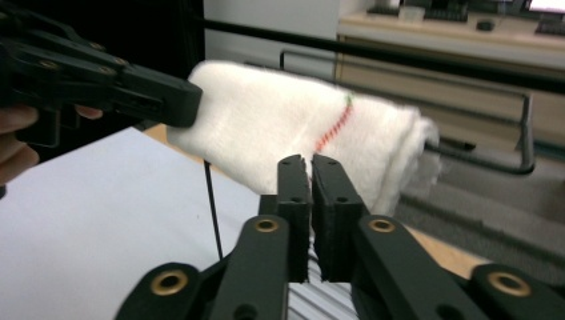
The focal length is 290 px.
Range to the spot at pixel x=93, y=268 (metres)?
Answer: Roughly 0.371 metres from the viewpoint.
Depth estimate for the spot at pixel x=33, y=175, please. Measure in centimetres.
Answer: I'd say 52.9 centimetres.
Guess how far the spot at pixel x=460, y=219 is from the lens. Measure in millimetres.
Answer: 1299 millimetres, roughly.
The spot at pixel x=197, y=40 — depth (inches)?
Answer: Close to 58.1 inches.
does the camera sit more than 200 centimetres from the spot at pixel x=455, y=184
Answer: no
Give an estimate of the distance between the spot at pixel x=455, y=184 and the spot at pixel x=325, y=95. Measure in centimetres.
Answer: I'd say 163.6 centimetres.
